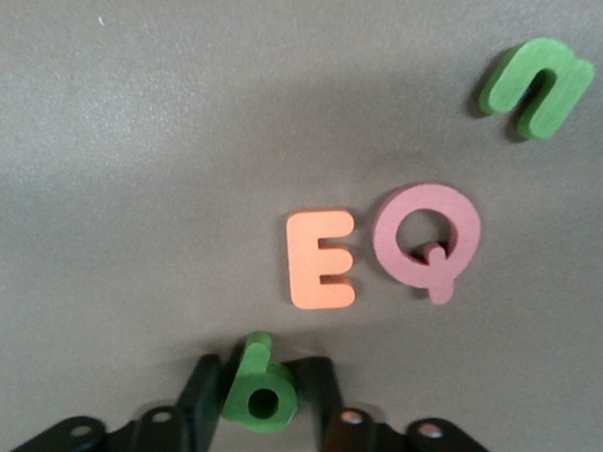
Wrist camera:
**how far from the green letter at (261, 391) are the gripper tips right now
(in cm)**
around 1.2 centimeters

